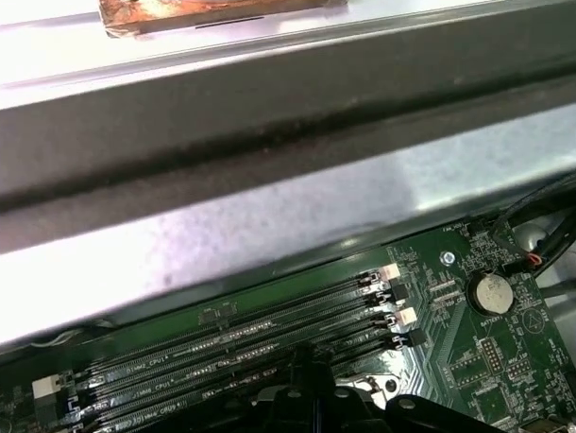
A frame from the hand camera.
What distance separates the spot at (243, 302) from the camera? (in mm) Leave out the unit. 172
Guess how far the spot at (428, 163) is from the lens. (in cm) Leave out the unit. 3.6
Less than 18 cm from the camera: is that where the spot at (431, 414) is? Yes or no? yes
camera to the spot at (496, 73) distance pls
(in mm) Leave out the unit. 38
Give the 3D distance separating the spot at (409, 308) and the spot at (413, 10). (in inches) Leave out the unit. 8.0
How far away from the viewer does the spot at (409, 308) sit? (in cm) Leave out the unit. 17.0
